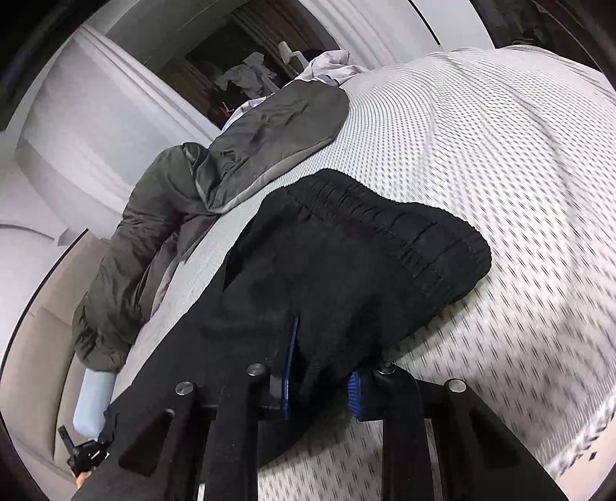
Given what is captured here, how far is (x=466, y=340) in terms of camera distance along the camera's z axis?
115 millimetres

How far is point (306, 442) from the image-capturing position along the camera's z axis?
0.438 feet

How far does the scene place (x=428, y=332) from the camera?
0.134 meters

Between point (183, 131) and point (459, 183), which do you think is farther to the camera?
point (183, 131)

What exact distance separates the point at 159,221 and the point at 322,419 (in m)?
0.885

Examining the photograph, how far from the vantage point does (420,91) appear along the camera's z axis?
34.5cm

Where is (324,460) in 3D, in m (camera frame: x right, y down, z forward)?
(0.005, 0.132, 0.118)

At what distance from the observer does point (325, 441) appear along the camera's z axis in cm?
12.7

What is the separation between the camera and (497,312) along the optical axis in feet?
0.364

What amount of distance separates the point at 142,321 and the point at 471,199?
3.266 ft

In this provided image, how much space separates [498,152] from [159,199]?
3.071 ft

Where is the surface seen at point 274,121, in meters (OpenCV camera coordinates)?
(-0.155, -0.517, 0.742)

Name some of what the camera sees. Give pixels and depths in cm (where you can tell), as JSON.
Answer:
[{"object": "duvet", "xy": [162, 231], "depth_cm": 74.5}, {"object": "pants", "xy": [347, 278]}]

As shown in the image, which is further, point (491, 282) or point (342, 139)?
point (342, 139)

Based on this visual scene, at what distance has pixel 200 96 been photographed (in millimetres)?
2182

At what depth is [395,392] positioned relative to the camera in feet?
0.214

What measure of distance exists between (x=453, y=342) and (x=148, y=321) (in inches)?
36.25

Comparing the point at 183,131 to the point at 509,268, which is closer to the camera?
the point at 509,268
